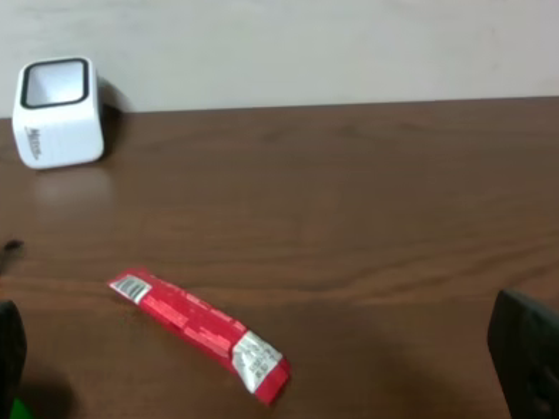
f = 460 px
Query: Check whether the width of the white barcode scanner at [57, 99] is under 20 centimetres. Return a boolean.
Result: True
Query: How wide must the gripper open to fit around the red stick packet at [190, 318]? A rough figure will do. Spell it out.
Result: Two centimetres.
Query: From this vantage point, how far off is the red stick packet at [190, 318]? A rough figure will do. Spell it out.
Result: Twenty-nine centimetres.
